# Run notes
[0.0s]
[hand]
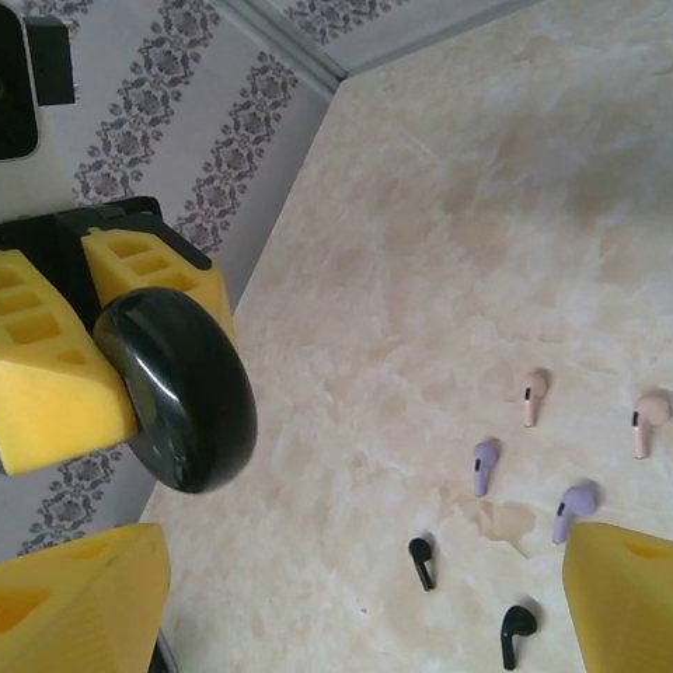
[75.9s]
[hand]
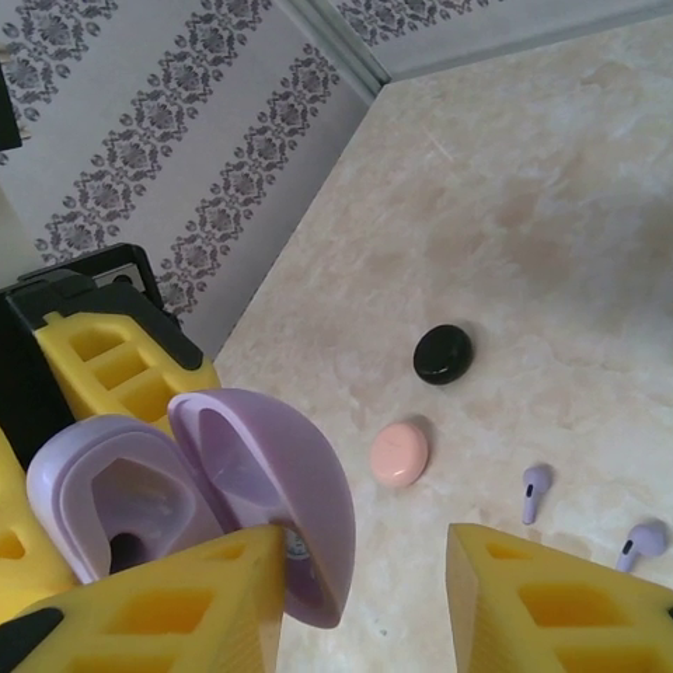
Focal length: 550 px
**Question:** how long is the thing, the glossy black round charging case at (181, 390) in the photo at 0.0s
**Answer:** about 46 mm

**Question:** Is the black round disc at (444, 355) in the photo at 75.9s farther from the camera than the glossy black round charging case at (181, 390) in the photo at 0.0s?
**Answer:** yep

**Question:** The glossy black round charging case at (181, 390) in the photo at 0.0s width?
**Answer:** about 24 mm

